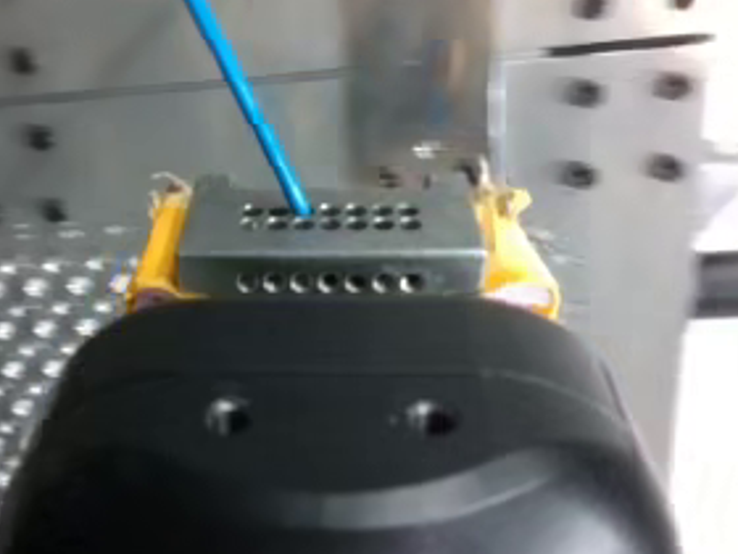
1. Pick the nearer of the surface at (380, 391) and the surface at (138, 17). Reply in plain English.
The surface at (380, 391) is in front.
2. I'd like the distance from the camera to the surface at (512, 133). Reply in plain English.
It's about 303 mm away.
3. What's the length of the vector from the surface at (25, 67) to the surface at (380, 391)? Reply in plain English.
Close to 272 mm.
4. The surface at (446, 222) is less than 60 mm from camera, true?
no
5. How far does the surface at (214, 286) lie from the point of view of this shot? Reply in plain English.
Looks like 136 mm.
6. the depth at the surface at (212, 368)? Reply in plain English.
91 mm, roughly.
